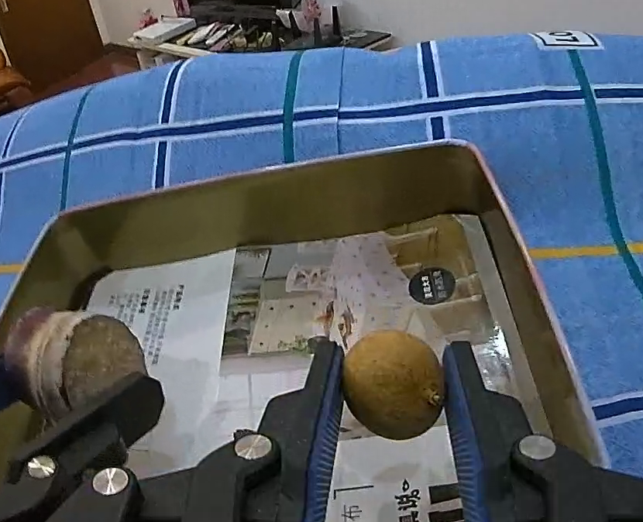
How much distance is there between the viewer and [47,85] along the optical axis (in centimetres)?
364.3

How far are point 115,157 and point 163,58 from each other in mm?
2064

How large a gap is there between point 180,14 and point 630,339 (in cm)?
253.2

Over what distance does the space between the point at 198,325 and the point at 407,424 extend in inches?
4.69

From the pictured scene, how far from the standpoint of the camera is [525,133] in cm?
20.2

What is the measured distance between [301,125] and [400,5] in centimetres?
130.1

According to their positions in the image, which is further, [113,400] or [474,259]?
[474,259]

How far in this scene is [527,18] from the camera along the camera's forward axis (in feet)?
3.320

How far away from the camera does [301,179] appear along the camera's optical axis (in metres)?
0.196

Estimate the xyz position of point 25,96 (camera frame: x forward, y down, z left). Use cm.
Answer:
(271.0, -108.4, 211.6)

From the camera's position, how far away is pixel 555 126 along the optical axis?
7.80 inches

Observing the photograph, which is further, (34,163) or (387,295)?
(34,163)

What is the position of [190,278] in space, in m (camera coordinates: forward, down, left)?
(0.221, 0.009, 0.063)

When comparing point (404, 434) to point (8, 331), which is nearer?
point (404, 434)

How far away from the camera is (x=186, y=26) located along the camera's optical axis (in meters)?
1.949

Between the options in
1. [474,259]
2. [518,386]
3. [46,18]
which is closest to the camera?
[518,386]

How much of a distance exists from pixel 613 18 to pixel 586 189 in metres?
0.976

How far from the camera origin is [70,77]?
3670mm

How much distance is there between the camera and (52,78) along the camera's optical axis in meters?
3.641

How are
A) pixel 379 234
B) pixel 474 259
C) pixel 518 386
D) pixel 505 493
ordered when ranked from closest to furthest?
pixel 505 493 → pixel 518 386 → pixel 474 259 → pixel 379 234

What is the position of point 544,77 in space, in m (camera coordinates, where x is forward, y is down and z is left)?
(0.204, -0.091, -0.108)

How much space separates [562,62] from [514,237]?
0.421 ft

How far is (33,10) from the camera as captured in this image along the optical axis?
322.1 centimetres
